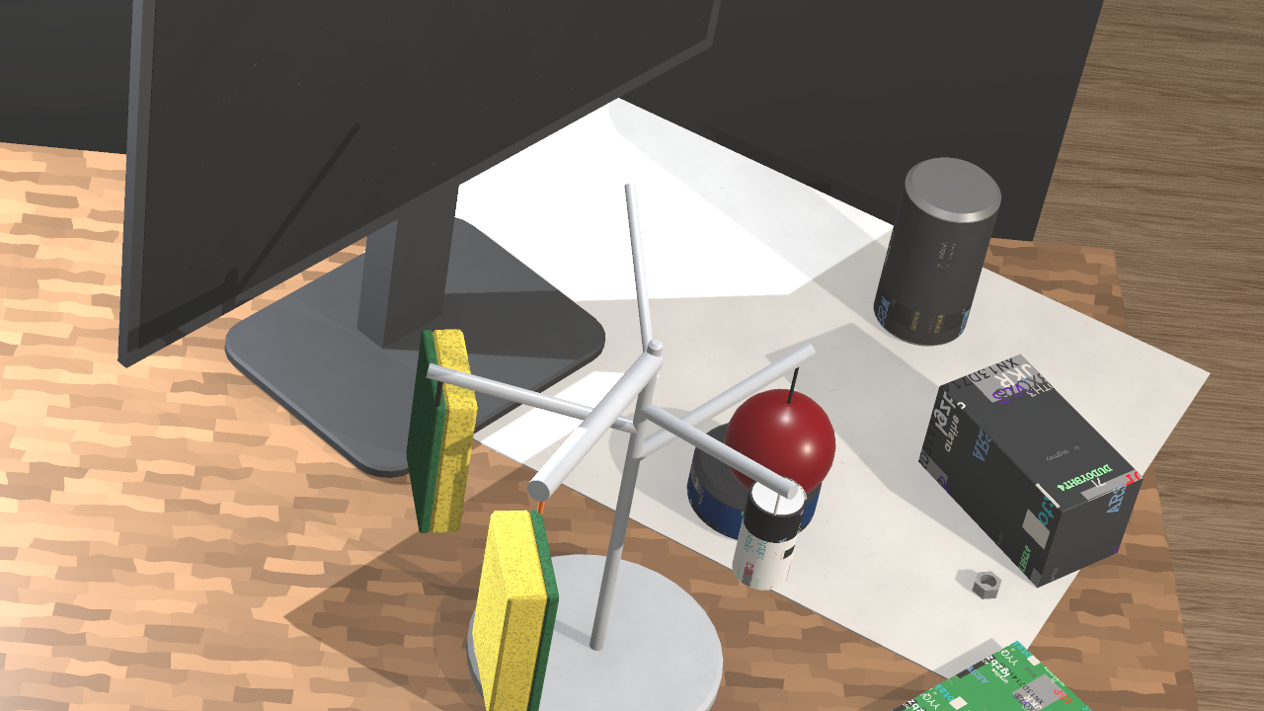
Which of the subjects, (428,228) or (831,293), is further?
(831,293)

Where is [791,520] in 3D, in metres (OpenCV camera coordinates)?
(0.089, 0.092, 1.822)

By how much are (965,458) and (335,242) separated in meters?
0.436

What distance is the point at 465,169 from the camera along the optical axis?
209.8cm

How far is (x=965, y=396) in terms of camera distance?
2.121 metres

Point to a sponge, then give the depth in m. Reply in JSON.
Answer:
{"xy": [440, 434], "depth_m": 1.893}

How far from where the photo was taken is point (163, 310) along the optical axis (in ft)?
6.345

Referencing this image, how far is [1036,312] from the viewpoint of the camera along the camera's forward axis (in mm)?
2303

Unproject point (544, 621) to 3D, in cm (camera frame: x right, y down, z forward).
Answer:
(-4.6, 13.9, 170.7)

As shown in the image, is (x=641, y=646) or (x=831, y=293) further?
(x=831, y=293)

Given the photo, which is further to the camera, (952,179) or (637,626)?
(952,179)

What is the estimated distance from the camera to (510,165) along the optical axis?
2.340 meters

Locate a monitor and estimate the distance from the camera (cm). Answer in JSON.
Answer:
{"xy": [353, 157], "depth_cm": 199.2}

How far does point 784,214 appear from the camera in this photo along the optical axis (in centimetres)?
234.2

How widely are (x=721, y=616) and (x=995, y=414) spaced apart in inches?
8.99

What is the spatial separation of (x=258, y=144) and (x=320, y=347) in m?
0.278

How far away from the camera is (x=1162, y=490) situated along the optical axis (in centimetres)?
319.8

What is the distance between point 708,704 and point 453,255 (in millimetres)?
422

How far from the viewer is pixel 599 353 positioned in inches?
86.74
